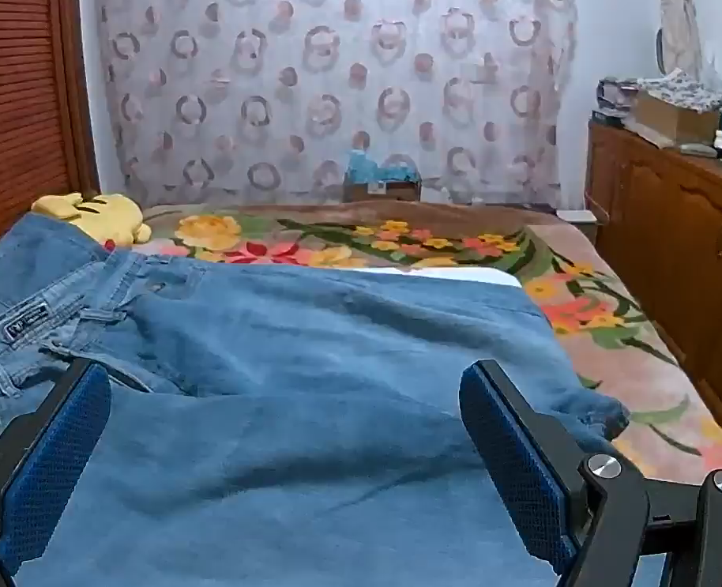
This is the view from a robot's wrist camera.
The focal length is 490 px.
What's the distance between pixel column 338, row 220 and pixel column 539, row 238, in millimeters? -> 578 millimeters
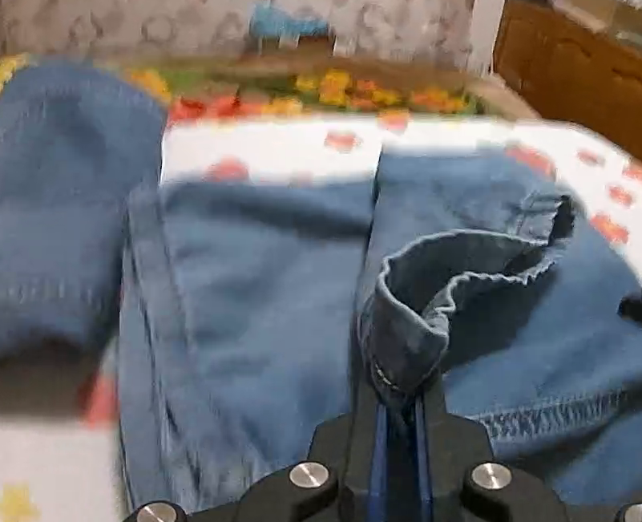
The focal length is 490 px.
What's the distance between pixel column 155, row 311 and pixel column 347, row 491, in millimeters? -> 133 millimeters
